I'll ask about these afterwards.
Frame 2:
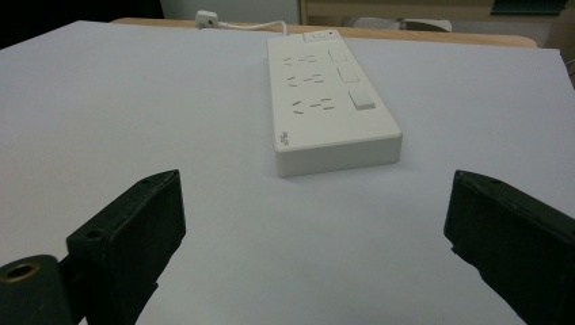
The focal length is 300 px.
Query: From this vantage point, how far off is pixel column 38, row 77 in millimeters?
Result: 404 millimetres
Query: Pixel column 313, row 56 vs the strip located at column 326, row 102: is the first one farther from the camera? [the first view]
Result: yes
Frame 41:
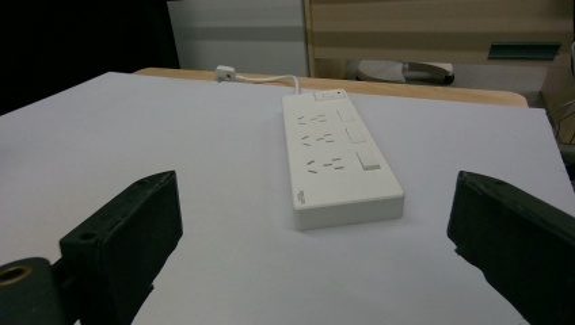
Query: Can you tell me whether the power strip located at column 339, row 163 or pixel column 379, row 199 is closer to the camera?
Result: pixel column 379, row 199
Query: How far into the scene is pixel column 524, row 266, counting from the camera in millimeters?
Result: 69 millimetres
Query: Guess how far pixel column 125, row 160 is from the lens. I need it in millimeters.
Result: 353 millimetres
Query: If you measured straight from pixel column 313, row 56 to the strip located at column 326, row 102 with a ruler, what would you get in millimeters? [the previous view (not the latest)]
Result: 90 millimetres
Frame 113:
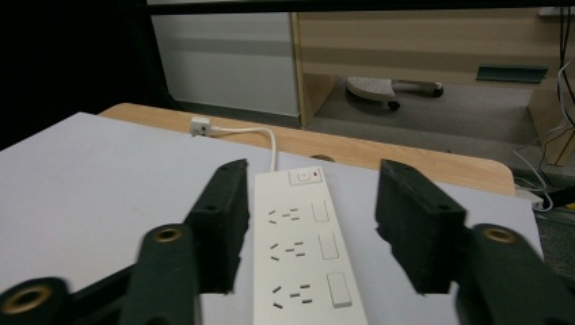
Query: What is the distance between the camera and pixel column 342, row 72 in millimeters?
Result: 1434 millimetres
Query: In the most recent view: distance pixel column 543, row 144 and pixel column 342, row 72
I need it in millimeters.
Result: 958 millimetres
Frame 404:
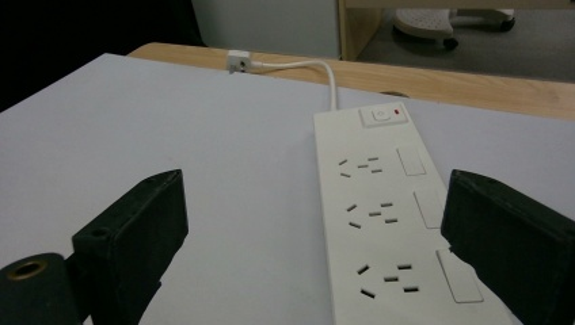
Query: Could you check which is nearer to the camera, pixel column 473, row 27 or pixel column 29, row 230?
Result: pixel column 29, row 230
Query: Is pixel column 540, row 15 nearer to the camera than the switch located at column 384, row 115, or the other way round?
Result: the switch located at column 384, row 115
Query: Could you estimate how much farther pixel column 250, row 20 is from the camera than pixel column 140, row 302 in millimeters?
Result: 1491 millimetres
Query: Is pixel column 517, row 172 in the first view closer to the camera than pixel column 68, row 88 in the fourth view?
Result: yes
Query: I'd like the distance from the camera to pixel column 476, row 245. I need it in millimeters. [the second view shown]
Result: 82 millimetres
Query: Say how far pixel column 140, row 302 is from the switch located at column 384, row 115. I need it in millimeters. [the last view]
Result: 236 millimetres
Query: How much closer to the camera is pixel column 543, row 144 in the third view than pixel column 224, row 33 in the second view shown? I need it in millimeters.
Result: 337 millimetres
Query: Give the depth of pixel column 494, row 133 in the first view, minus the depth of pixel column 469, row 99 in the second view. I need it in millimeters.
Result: -203 millimetres
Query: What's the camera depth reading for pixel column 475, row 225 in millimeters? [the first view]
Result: 82 millimetres
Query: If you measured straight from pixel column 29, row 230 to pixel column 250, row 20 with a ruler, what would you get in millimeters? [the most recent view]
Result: 1523 millimetres
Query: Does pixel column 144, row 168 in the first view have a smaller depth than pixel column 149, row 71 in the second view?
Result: yes
